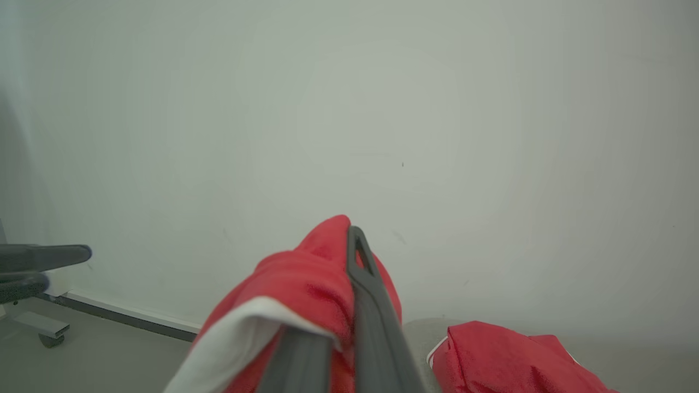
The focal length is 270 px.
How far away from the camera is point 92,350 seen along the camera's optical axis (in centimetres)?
72.1

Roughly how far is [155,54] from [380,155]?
0.544m

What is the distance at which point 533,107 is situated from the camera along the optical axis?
0.476m

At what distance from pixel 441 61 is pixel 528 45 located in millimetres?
147

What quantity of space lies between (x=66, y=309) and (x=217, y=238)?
66.0 cm

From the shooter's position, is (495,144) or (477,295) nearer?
(495,144)

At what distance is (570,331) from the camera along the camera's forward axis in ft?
1.933

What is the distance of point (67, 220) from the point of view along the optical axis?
0.752 meters

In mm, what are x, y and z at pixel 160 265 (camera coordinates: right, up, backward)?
(-526, -131, -737)

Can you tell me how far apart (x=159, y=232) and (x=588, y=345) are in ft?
3.605

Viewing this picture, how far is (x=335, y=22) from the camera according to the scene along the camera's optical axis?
1.621 feet

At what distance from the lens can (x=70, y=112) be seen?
2.130 ft

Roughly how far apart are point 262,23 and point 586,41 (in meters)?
0.588

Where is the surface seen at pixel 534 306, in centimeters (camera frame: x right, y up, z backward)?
(41.7, -19.9, -58.8)

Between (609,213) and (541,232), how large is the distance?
0.409 feet

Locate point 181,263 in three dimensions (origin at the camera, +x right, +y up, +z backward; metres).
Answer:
(-0.456, -0.123, -0.723)

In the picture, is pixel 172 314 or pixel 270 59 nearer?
pixel 270 59

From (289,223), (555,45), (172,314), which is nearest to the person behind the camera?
(555,45)

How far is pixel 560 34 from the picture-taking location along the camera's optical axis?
434 millimetres

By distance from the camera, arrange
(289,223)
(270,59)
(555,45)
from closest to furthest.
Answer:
(555,45) → (270,59) → (289,223)

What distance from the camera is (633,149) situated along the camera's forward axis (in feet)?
1.512

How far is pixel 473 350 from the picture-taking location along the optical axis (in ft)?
1.021
